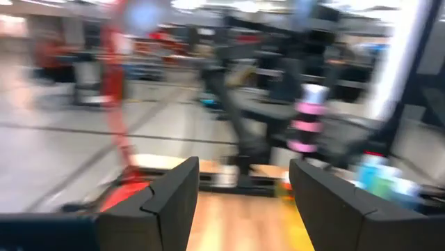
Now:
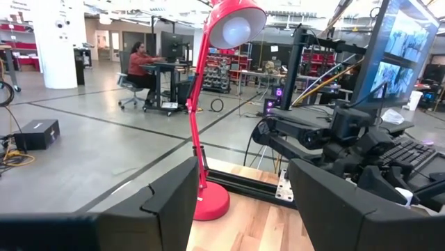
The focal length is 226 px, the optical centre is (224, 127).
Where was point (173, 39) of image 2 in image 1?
[94, 24]
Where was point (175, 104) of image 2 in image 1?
[106, 98]
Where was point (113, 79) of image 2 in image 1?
[23, 73]
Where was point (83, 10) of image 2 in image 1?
out of view
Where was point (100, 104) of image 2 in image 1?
[8, 105]
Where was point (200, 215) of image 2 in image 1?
hidden
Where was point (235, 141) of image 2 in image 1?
[177, 132]
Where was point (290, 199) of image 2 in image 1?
[233, 185]
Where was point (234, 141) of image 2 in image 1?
[176, 131]
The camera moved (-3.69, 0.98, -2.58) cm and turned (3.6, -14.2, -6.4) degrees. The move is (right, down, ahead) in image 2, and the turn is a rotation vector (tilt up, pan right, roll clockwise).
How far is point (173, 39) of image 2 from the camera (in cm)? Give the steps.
Same point in image 1: (94, 24)
Lens distortion: small
Corrected for the turn = (94, 24) rotated by (-3.6, 14.2, 6.4) degrees = (172, 40)
Disparity in x = 172 − 173 = -1 px, too small to triangulate
Depth by eye ≈ 390.3 cm
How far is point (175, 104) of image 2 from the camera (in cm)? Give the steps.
Same point in image 1: (106, 98)
Lens distortion: small
Corrected for the turn = (106, 98) rotated by (-3.6, 14.2, 6.4) degrees = (173, 105)
Disparity in x = 173 − 175 = -2 px, too small to triangulate
Depth by eye ≈ 431.3 cm
